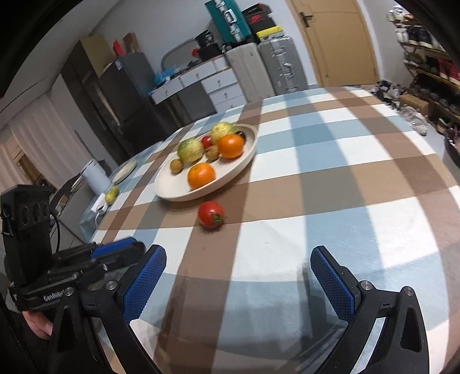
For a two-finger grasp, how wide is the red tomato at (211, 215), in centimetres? 3.0cm
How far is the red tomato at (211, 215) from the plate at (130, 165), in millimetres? 951mm
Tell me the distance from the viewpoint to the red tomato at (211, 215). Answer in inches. 7.3in
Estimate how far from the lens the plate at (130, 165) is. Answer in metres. 0.884m
